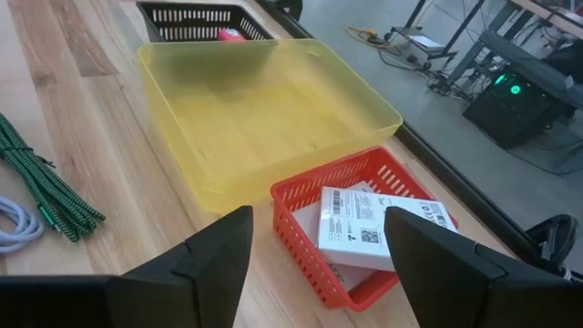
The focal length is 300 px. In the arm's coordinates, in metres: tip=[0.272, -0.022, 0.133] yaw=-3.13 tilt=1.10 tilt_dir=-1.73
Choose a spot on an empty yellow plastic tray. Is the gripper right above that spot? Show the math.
Empty yellow plastic tray: pixel (272, 108)
Going straight down, the gripper lands at: (241, 319)
Gap right in the picture ≈ 0.014 m
Gap up in the picture ≈ 0.263 m
Picture right, in the arm's axes = (cos(yaw), sin(yaw)) = (cos(-3.13), sin(-3.13)) = (-1.000, -0.012)
Picture up, in the arm's axes = (-sin(yaw), cos(yaw)) = (0.012, -1.000)
Move = gap right × picture right + gap up × picture up = 0.014 × (-1.000, -0.012) + 0.263 × (0.012, -1.000) = (-0.011, -0.263) m
New position = tip + move = (0.272, -0.022) + (-0.011, -0.263) = (0.261, -0.285) m
Length of the move = √((-0.011)² + (-0.263)²) = 0.263 m
Lined up (within 0.02 m)? 0.263 ≥ 0.02, so no
